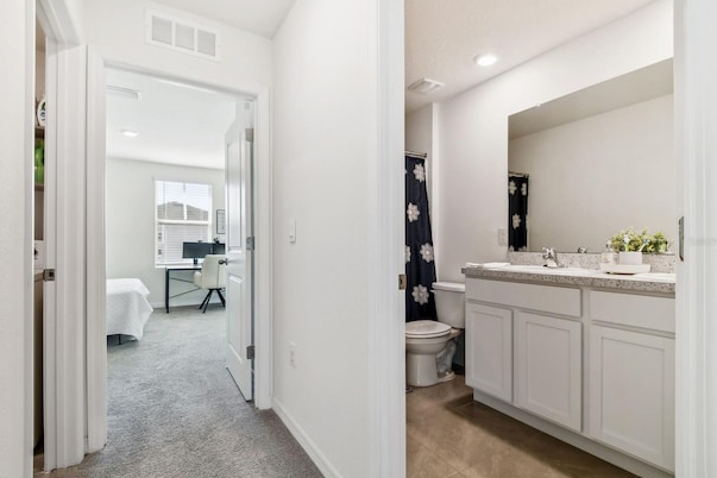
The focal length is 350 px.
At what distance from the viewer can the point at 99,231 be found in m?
1.77

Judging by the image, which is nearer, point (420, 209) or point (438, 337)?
point (438, 337)

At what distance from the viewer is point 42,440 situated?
180 centimetres

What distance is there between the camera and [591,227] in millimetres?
2241

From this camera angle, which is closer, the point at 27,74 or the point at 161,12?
the point at 27,74

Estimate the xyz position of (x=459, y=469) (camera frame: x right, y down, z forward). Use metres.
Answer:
(0.47, 1.07, 1.65)

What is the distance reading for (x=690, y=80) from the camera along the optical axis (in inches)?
27.7

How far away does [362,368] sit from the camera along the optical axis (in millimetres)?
1334

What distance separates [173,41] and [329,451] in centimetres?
227

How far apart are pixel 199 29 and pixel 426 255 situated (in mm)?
2299

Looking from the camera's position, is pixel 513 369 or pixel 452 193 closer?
pixel 513 369

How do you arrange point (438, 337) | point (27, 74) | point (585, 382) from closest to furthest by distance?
1. point (27, 74)
2. point (585, 382)
3. point (438, 337)

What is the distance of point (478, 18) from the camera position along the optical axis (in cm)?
208

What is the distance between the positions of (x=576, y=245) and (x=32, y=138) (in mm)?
2682

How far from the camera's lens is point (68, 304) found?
164cm

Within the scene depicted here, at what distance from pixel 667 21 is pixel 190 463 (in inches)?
127

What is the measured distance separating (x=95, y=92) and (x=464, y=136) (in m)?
2.57

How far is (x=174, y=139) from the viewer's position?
4391 millimetres

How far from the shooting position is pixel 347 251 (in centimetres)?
143

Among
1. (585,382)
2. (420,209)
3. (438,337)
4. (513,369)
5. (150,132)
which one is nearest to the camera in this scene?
(585,382)

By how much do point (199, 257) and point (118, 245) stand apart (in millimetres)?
1159

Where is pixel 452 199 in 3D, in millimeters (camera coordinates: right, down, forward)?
(830, -352, 3171)

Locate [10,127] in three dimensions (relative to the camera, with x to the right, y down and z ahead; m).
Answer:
(-0.82, -0.26, 0.82)
